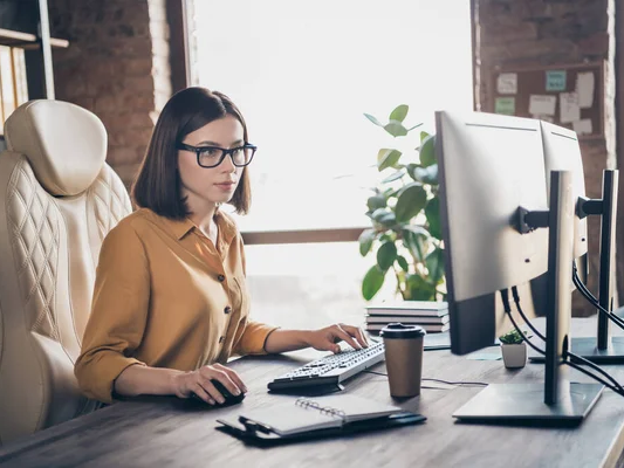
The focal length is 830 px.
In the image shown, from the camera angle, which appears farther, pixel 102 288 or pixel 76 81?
pixel 76 81

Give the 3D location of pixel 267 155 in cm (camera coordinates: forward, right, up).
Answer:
(446, -24, 43)

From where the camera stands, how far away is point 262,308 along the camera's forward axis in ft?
14.8

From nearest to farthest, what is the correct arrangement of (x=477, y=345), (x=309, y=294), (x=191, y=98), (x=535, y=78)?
(x=477, y=345) < (x=191, y=98) < (x=535, y=78) < (x=309, y=294)

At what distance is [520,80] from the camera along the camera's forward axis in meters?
3.72

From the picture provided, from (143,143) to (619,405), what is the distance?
3.37m

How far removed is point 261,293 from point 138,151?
100 centimetres

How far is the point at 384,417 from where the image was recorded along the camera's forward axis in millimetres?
1238

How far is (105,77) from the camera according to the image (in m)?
4.37

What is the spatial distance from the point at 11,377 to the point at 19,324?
12cm

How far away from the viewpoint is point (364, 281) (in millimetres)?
3664

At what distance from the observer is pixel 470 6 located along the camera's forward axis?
13.2 ft

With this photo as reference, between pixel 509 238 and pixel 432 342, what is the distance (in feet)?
2.63

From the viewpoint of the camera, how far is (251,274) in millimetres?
4488

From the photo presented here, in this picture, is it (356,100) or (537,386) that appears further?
(356,100)

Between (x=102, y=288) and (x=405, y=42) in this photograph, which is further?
(x=405, y=42)

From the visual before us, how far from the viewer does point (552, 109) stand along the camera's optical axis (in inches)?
145

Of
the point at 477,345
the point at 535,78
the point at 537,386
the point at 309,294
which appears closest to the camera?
the point at 477,345

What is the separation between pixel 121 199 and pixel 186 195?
0.42 meters

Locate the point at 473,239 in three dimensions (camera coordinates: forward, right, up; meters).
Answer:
(1.15, 0.23, -0.01)

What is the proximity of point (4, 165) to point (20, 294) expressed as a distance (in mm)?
311

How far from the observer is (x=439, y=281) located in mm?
3504

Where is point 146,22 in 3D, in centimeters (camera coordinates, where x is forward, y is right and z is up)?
(429, -86, 110)
